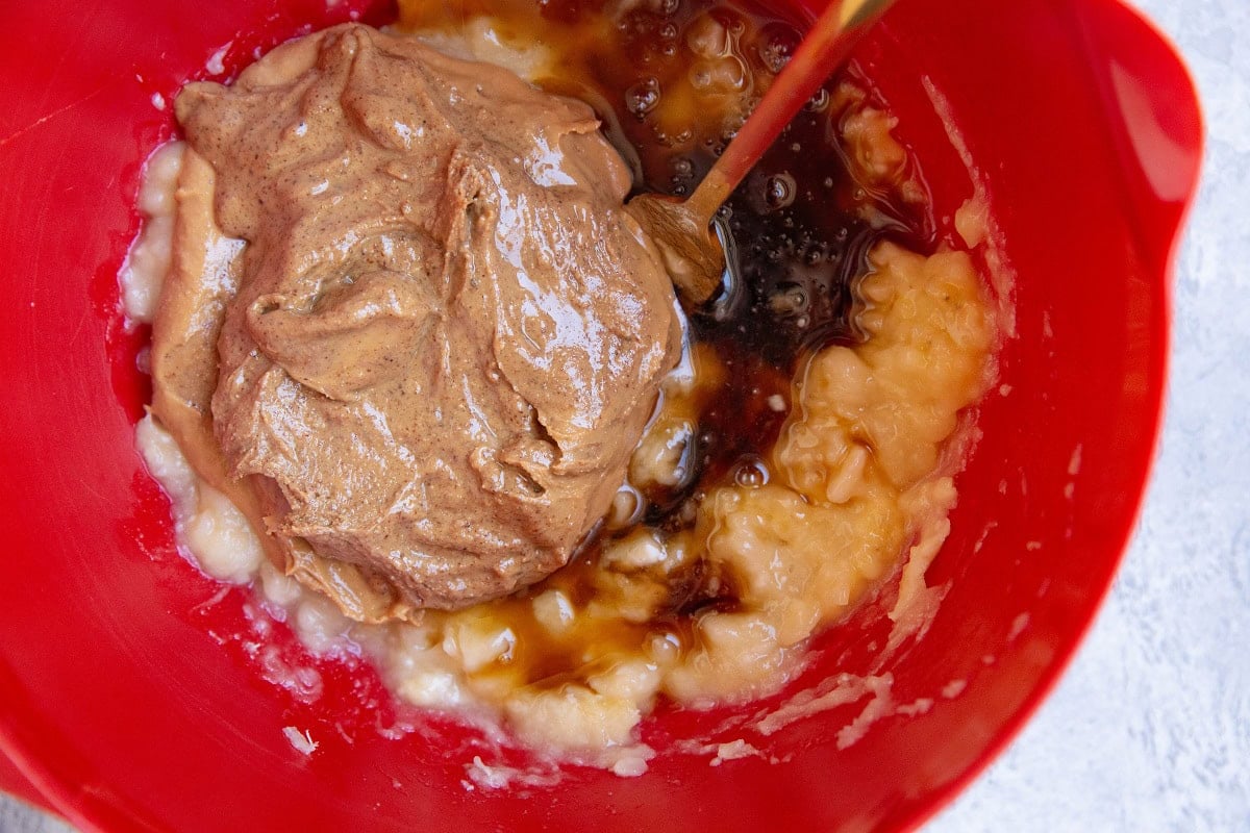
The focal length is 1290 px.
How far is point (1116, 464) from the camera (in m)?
0.201
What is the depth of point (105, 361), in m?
0.241
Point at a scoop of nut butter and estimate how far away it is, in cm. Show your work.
Location: (407, 320)
Opposite edges: (323, 35), (488, 595)
Size in pixels = sqrt((488 - 323)**2 + (595 - 35)**2) = 584 px
Real size ~ 10.0 cm
Depth = focal length * real size / size in pixels = 1290 * 10.0 / 584 = 22.1 cm
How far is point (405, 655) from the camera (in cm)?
24.8
